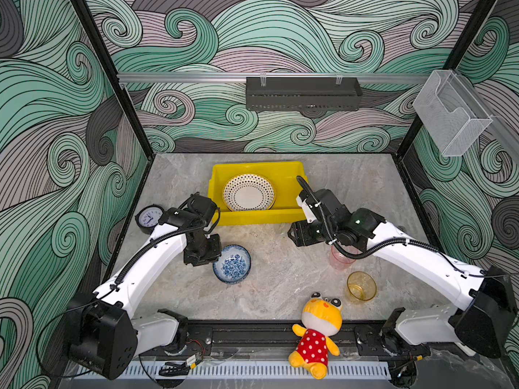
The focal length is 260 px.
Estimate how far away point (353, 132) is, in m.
1.197
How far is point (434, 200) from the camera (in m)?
1.044
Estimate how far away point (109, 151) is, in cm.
96.4
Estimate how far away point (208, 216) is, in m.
0.674
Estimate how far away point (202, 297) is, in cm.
83.0
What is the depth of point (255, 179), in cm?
108.8
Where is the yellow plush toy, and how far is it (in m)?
(322, 317), 0.722 m
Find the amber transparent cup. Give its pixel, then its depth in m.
(361, 287), 0.838 m
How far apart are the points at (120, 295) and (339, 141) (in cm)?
105.3
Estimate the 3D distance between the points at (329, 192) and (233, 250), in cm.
40.0
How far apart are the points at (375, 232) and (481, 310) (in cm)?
18.9
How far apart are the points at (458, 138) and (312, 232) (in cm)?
53.4
